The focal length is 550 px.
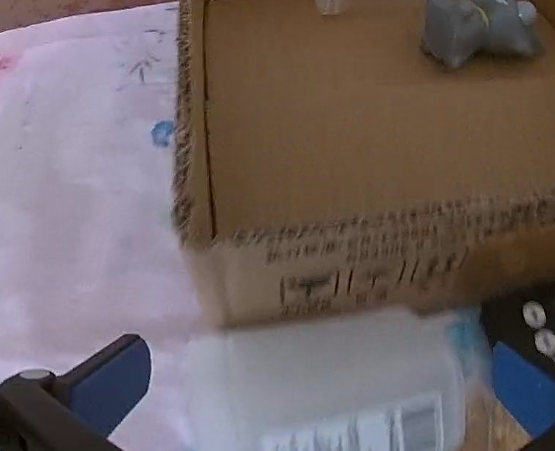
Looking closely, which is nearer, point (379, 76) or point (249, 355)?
point (249, 355)

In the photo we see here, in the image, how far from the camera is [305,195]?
250 millimetres

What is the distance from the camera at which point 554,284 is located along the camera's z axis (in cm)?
22.5

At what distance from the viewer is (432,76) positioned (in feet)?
0.973

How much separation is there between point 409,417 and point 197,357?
9.8 centimetres

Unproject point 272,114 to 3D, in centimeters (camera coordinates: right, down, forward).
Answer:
(-0.3, -5.7, 27.9)

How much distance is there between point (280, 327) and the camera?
0.211 metres

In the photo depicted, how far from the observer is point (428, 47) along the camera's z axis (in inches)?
11.95

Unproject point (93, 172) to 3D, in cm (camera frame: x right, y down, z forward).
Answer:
(-9.6, -2.7, 27.5)

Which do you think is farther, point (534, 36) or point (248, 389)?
point (534, 36)

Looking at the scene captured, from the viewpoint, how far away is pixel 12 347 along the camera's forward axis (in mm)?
217

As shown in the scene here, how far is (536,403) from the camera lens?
108 mm

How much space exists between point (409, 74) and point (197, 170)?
6.35 inches

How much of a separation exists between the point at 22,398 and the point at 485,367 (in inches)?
7.30

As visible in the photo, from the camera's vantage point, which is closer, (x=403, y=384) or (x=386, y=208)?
(x=403, y=384)

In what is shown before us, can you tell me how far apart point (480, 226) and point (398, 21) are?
0.682ft

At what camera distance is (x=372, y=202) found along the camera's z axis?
0.814 feet

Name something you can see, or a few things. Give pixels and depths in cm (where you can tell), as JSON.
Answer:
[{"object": "grey toy", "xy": [479, 26], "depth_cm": 27.9}, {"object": "cardboard box", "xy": [475, 261], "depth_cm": 19.4}, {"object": "white plastic bottle", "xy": [328, 415]}]
